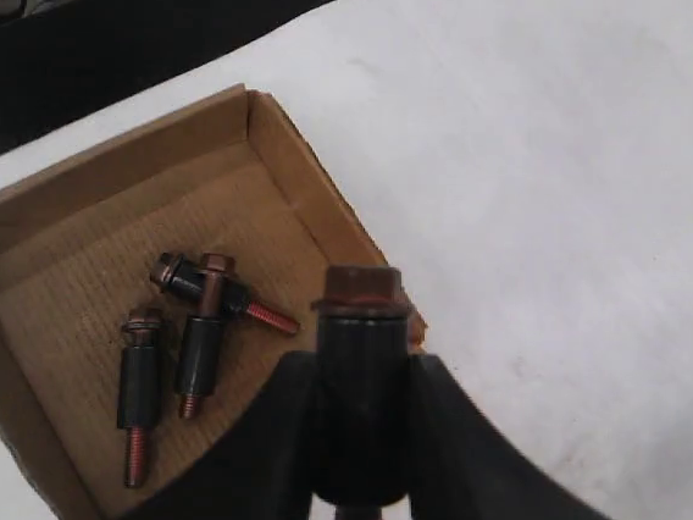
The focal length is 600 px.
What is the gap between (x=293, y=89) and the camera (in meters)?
0.341

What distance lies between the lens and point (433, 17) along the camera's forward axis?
381 millimetres

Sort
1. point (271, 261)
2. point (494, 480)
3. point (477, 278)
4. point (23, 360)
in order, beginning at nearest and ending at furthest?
1. point (494, 480)
2. point (23, 360)
3. point (271, 261)
4. point (477, 278)

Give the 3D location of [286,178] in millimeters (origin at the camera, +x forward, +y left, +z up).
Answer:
(312, 32, 42)

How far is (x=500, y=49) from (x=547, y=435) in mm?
238

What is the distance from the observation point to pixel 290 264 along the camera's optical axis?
0.312 m

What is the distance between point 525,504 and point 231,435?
0.040 meters

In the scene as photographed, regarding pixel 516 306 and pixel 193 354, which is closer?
pixel 193 354

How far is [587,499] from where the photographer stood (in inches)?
12.56

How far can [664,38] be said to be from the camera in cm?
42.8

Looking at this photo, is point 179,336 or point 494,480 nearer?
point 494,480

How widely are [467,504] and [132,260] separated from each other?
0.828 feet

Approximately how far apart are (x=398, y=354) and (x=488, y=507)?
4.2 cm

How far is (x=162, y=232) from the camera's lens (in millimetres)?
299

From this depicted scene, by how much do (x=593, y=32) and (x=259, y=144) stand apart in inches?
10.12

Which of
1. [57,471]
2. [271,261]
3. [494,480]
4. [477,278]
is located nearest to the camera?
[494,480]

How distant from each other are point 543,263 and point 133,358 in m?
0.227

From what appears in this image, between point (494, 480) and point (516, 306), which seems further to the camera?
point (516, 306)

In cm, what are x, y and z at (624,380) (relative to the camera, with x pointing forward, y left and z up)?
(34.3, -15.5, -6.7)

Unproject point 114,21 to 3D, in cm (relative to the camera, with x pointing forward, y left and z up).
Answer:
(32.7, 12.7, 13.1)

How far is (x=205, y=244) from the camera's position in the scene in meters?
0.303

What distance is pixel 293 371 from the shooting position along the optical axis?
105 millimetres

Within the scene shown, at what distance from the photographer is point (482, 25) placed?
0.390 meters
